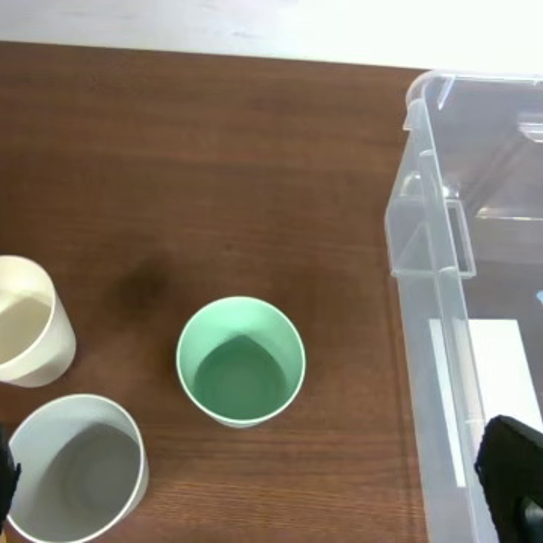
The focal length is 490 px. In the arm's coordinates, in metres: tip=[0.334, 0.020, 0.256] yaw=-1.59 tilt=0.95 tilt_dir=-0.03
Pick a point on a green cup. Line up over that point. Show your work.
Green cup: at (242, 346)
Spot straight below the gripper: (241, 510)
Gap right in the picture ≈ -0.001 m
Gap up in the picture ≈ 0.109 m
Picture right, in the arm's axes = (cos(yaw), sin(yaw)) = (cos(-1.59), sin(-1.59)) = (-0.019, -1.000)
Picture up, in the arm's axes = (-sin(yaw), cos(yaw)) = (1.000, -0.019)
Move = gap right × picture right + gap up × picture up = -0.001 × (-0.019, -1.000) + 0.109 × (1.000, -0.019) = (0.109, -0.001) m
Goal = tip + move = (0.334, 0.020) + (0.109, -0.001) = (0.443, 0.019) m
Distance to move = √(0.109² + (-0.001)²) = 0.109 m
Already lined up (within 0.02 m)? 0.109 ≥ 0.02, so no
